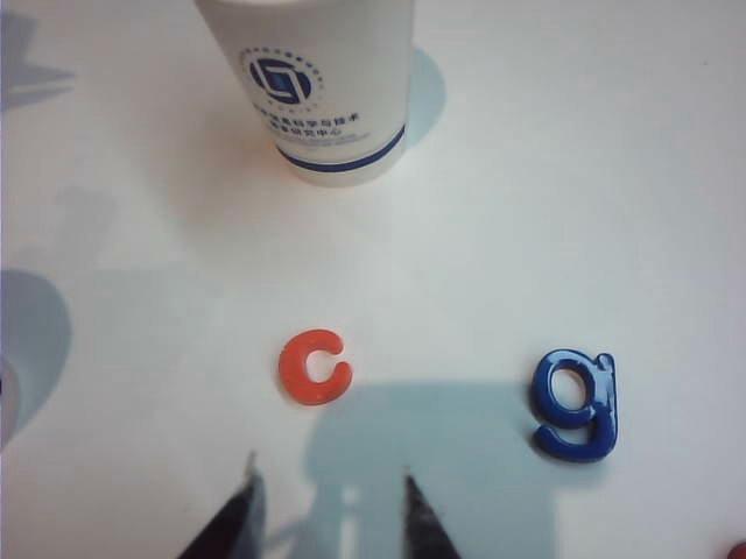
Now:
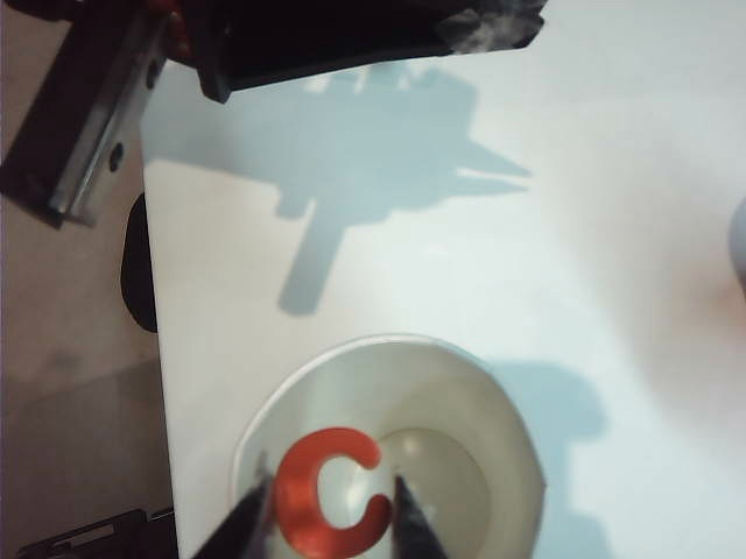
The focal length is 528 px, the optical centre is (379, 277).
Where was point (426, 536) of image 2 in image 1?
on the gripper
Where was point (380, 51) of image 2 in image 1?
moved
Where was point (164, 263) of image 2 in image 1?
out of view
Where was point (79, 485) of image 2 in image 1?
out of view
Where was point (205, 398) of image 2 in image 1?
out of view
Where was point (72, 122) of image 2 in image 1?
moved
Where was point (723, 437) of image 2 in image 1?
[259, 262]
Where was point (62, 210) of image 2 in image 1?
moved
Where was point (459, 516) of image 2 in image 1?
out of view
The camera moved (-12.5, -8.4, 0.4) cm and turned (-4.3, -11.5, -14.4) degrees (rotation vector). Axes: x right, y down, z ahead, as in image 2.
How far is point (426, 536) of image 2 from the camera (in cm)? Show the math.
In image 1: it moves with the camera, so can't triangulate
Estimated depth ≈ 8.0 cm
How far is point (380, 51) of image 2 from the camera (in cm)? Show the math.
In image 1: it moved, so can't triangulate
Estimated depth ≈ 13.6 cm
